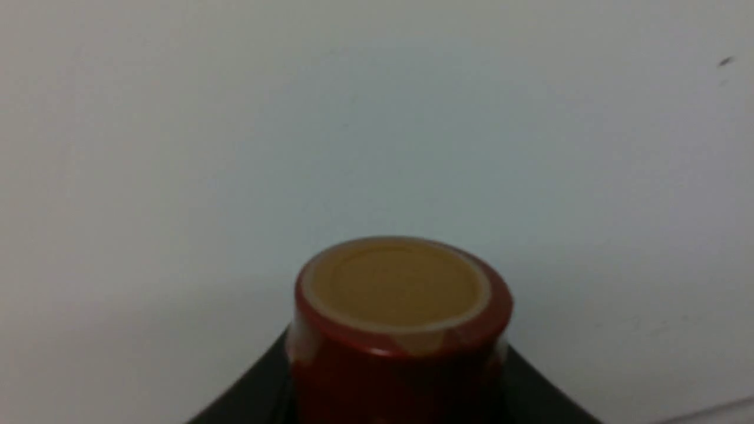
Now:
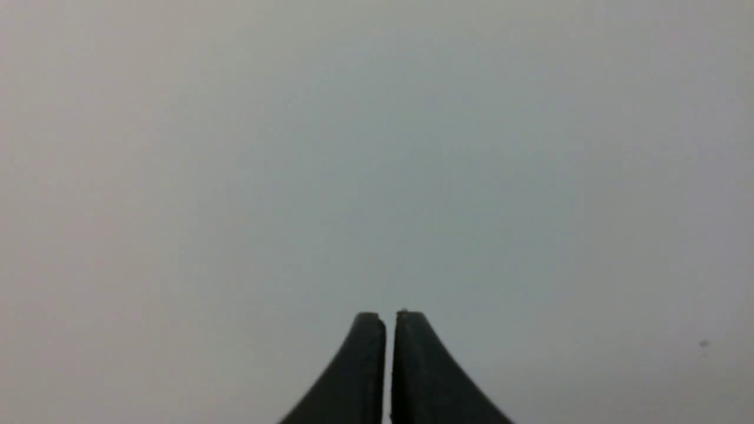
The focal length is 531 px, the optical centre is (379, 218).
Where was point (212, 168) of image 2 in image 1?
out of view
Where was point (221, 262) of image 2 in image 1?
out of view
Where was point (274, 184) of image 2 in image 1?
out of view
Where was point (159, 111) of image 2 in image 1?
out of view
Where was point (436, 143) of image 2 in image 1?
out of view
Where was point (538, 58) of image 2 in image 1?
out of view
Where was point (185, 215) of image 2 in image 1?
out of view
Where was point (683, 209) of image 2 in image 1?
out of view
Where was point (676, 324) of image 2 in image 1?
[735, 20]
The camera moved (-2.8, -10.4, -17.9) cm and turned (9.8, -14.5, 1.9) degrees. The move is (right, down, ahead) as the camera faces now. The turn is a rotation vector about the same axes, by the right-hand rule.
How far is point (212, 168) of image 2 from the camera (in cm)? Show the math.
Same point in image 1: out of view, so can't triangulate
Depth by eye ≈ 24.8 cm
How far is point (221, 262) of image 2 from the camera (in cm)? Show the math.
Same point in image 1: out of view, so can't triangulate
Depth by eye ≈ 26.7 cm
